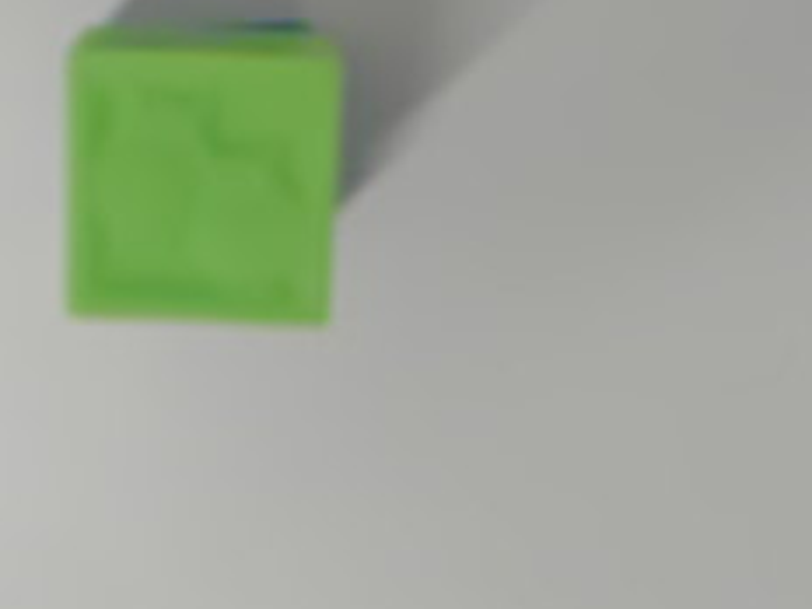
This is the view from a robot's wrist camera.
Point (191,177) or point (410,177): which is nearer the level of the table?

point (410,177)

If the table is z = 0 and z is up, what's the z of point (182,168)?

10.2 cm

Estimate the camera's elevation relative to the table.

45.5 cm

